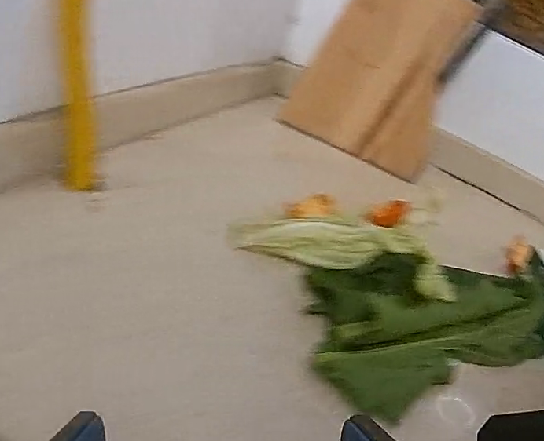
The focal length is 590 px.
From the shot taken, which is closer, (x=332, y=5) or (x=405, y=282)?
(x=405, y=282)

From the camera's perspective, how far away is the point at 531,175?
606mm

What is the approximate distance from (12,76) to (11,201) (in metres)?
0.080

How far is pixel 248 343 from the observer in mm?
298

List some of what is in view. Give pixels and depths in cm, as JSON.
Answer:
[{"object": "wooden knife block", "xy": [392, 67], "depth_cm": 53.6}, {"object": "beige counter", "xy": [62, 311], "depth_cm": 27.7}, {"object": "pale cabbage leaf", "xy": [329, 236], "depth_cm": 37.1}]

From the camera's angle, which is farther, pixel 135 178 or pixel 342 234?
pixel 135 178

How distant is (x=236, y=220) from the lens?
402 millimetres

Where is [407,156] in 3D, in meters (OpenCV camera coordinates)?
(0.132, -0.064, 0.561)

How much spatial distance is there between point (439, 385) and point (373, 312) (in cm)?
5.7

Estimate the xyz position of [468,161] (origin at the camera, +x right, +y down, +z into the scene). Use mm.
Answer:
(217, -69, 622)

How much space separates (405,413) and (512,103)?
17.01 inches

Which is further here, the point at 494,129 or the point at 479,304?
the point at 494,129

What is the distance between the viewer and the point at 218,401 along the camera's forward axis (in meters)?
0.257

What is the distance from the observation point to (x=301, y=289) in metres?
0.353

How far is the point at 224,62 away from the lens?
58.2cm

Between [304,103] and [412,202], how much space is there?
0.149 m

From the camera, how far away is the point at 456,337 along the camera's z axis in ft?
1.140

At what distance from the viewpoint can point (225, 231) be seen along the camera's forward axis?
387 mm
